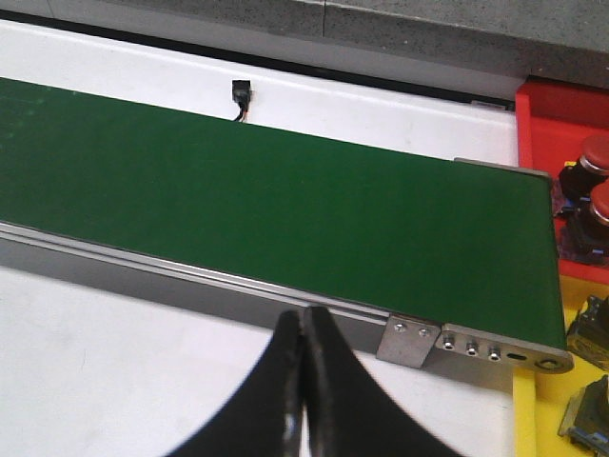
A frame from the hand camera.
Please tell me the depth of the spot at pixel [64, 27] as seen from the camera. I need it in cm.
61.8 cm

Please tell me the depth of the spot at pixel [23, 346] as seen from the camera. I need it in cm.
35.7 cm

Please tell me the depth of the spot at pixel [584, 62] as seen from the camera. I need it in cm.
45.7 cm

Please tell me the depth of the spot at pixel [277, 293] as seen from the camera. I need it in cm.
31.6 cm

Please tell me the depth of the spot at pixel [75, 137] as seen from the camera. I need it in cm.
39.6 cm

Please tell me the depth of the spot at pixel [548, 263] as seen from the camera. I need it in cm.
32.9 cm

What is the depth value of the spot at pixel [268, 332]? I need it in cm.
36.7 cm

